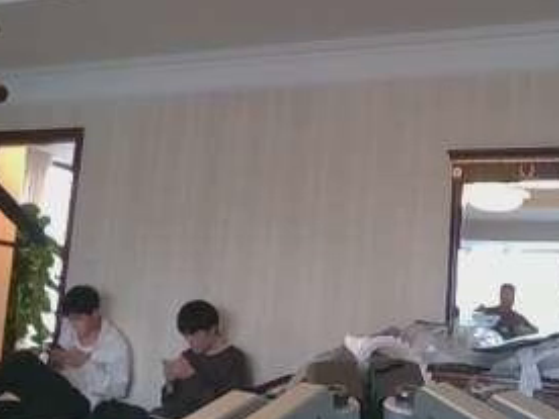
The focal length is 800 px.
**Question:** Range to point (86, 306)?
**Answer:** about 444.3 centimetres

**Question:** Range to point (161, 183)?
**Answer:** about 467.4 centimetres

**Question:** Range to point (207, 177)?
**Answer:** about 451.7 centimetres

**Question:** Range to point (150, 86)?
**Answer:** about 481.9 centimetres

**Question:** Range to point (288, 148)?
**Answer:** about 429.2 centimetres

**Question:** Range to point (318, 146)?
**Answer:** about 420.5 centimetres

